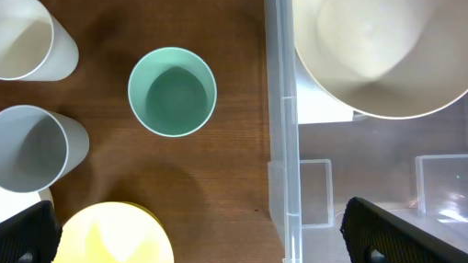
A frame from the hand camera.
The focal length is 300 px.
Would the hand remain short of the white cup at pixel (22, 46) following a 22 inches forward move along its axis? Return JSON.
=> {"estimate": false}
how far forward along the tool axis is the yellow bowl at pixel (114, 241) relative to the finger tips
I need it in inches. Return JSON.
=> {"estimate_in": 6.4}
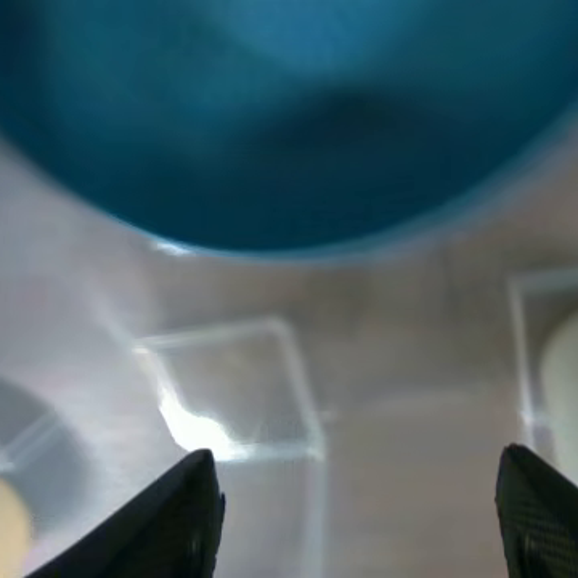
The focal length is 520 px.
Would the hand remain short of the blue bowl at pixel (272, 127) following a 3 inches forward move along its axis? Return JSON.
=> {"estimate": true}
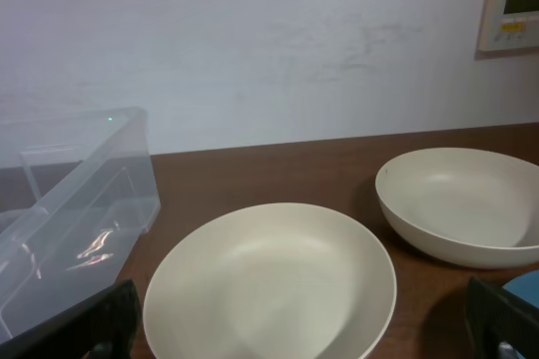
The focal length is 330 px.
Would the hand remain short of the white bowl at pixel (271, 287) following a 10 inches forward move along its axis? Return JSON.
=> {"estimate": false}
